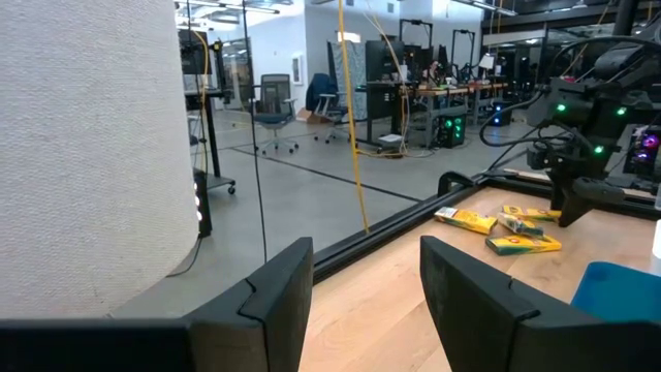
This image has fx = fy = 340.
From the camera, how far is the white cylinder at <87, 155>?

4.9 inches.

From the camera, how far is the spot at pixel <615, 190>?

17.9 inches.

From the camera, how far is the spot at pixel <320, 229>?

95.6 inches.

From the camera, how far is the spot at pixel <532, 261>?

17.8 inches.

